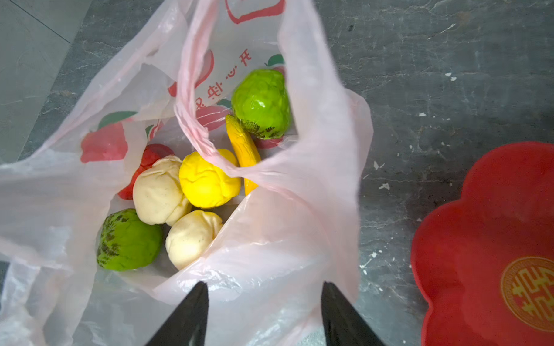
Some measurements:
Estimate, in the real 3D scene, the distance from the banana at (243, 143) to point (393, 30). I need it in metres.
Best guess: 0.238 m.
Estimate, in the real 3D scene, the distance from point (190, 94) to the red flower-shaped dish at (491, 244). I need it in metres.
Best guess: 0.304 m.
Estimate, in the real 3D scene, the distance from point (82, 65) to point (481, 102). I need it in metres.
Best guess: 0.624 m.
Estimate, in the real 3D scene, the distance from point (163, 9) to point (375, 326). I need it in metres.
Best guess: 0.318 m.
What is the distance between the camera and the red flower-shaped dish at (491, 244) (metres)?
Somewhere near 0.215 m.
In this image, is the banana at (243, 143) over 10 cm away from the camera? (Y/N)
Y
